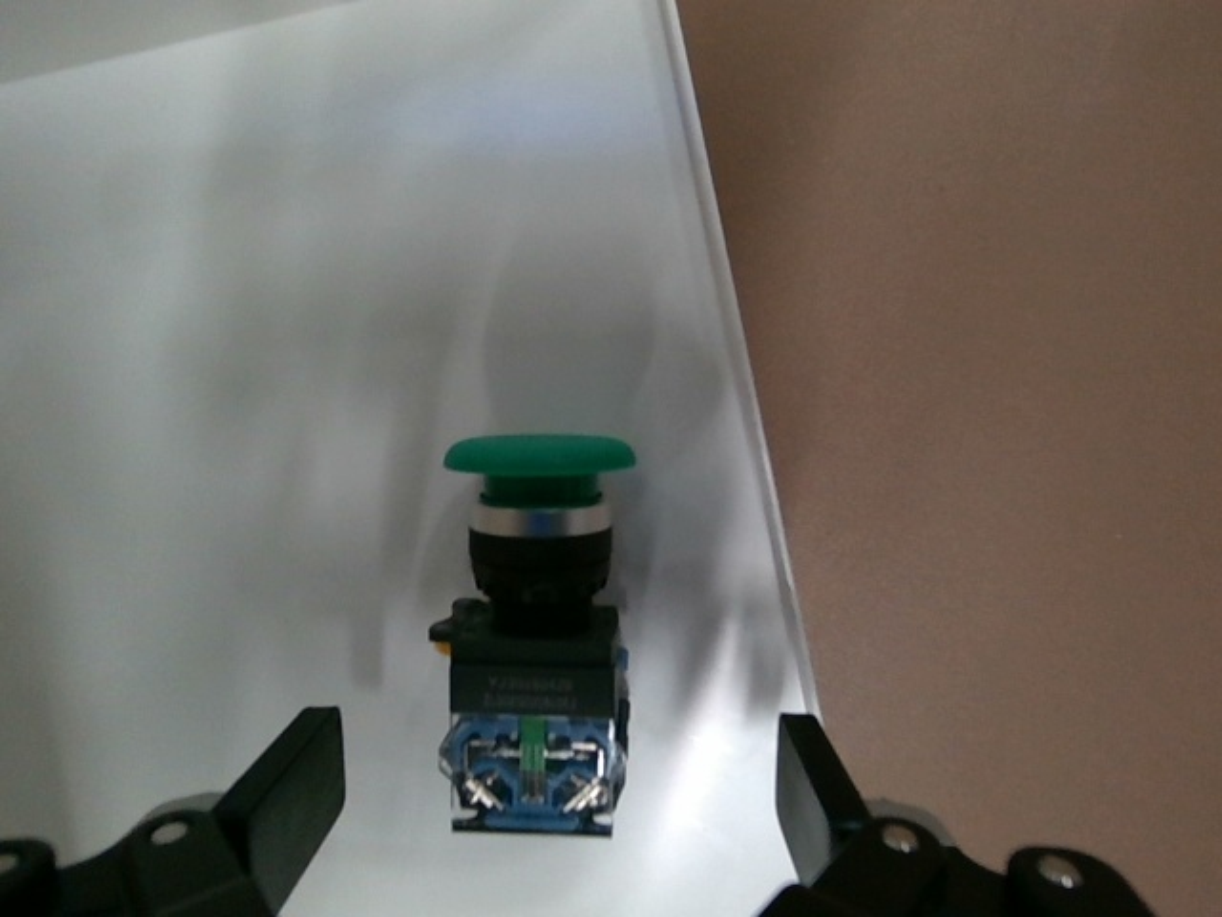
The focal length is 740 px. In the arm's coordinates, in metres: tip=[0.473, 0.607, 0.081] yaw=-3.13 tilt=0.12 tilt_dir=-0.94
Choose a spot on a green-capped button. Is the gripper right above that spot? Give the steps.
Green-capped button: at (537, 631)
Going straight down, the gripper lands at: (567, 730)
Offset right in the picture ≈ -0.004 m
Offset up in the picture ≈ 0.025 m
Picture right, in the arm's axes = (cos(yaw), sin(yaw)) = (cos(-3.13), sin(-3.13)) = (-1.000, -0.012)
Picture up, in the arm's axes = (-sin(yaw), cos(yaw)) = (0.012, -1.000)
Move = offset right * picture right + offset up * picture up = -0.004 * (-1.000, -0.012) + 0.025 * (0.012, -1.000) = (0.004, -0.025) m
Target = tip + move = (0.473, 0.607) + (0.004, -0.025) = (0.477, 0.582) m
Length of the move = sqrt(0.004^2 + (-0.025)^2) = 0.025 m
Lined up (within 0.02 m)? 0.025 >= 0.02, so no
